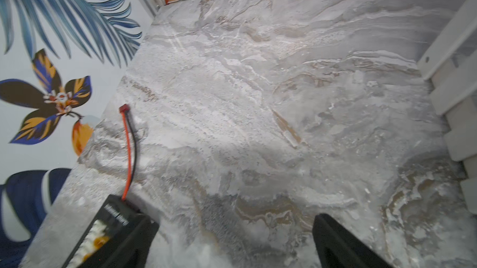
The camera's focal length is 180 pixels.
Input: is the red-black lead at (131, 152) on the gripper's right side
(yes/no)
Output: no
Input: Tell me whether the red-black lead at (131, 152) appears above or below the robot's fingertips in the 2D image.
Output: In the 2D image, the red-black lead at (131, 152) is above the robot's fingertips.
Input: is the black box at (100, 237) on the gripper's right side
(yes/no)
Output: no
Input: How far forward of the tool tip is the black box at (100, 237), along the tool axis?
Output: 4.5 centimetres from the fingertips.
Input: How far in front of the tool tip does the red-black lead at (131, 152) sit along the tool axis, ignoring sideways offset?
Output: The red-black lead at (131, 152) is 13.0 centimetres ahead.
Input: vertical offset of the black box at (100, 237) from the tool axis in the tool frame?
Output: Shift 8.0 centimetres down.
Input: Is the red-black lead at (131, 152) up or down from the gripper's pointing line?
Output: Go down.
